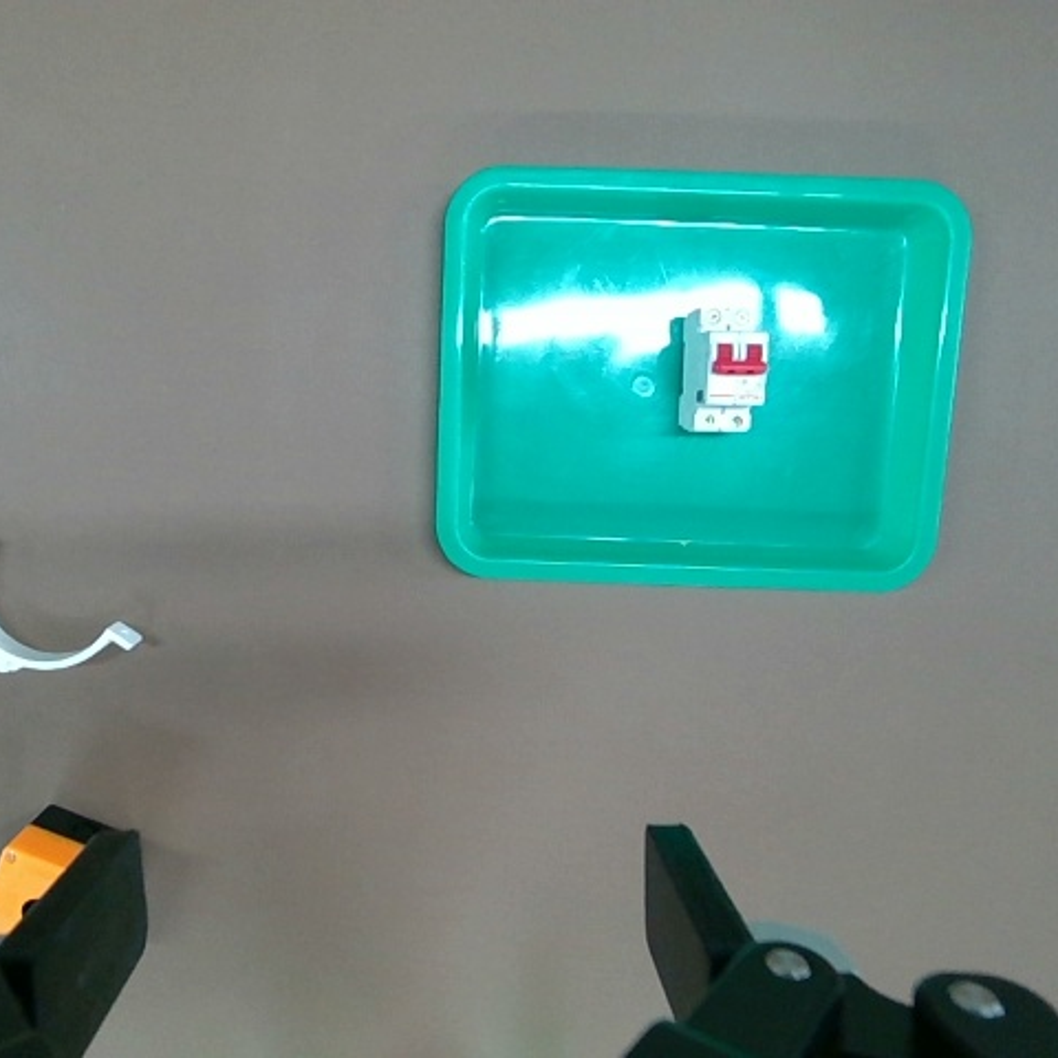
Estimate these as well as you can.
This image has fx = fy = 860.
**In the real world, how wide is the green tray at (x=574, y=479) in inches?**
About 13.0 inches across.

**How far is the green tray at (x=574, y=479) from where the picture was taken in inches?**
It's roughly 23.1 inches from the lens.

